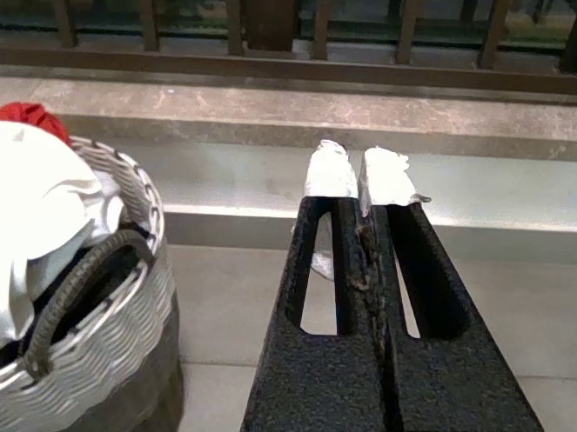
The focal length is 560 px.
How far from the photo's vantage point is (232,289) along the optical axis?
952 mm

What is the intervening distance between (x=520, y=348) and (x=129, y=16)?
78.7 centimetres

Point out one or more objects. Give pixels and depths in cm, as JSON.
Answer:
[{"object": "basket", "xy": [113, 356], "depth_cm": 52.7}]

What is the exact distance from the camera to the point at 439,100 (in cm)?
86.1

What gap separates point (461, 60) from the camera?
0.842m

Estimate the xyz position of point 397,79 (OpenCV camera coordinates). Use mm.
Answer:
(166, -209, 851)

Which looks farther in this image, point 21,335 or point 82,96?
point 82,96

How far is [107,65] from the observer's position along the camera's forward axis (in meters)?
0.870

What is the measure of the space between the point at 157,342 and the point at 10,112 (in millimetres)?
304

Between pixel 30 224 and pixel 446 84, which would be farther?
pixel 446 84

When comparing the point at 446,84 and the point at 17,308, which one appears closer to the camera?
the point at 17,308

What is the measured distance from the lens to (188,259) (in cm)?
99.4

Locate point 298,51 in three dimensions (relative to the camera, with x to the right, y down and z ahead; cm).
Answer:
(1.5, -25.7, 87.4)

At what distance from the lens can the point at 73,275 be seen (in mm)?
429

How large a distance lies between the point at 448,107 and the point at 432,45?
98mm

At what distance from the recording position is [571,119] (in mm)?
835

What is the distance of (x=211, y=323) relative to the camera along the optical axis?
90.5 cm

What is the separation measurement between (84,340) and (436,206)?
63.9cm
